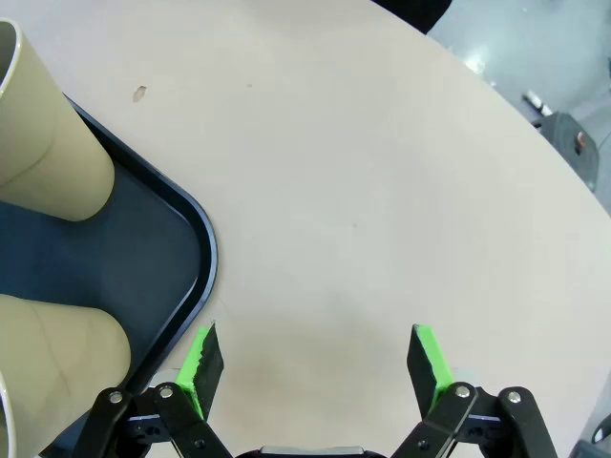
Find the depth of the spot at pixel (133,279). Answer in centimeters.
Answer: About 23.4 centimeters from the camera.
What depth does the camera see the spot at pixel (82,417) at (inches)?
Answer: I'd estimate 8.1 inches.
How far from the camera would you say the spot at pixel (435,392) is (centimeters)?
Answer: Approximately 10.1 centimeters.
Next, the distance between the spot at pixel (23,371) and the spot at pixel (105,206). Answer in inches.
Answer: Best guess: 6.9 inches.
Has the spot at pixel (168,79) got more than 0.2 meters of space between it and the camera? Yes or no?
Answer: yes
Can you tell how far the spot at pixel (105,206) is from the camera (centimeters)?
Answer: The spot at pixel (105,206) sits about 23.9 centimeters away.
